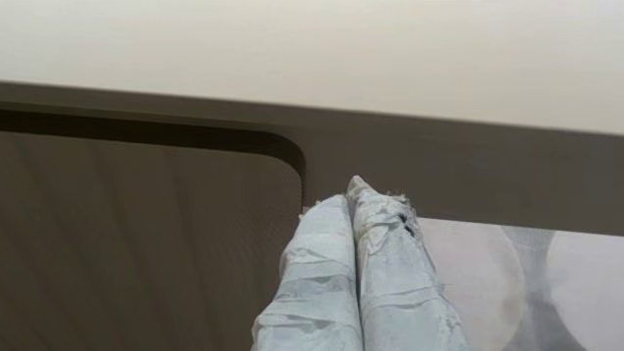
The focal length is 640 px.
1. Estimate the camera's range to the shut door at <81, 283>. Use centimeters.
It's roughly 45.9 cm from the lens.
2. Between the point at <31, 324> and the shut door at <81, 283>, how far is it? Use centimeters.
The distance is about 12.5 cm.
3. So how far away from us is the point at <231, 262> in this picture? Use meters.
Estimated at 0.409 m.
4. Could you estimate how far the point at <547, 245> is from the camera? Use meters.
Around 0.730 m.
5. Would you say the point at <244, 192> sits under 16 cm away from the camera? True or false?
false
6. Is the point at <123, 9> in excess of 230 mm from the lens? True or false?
true
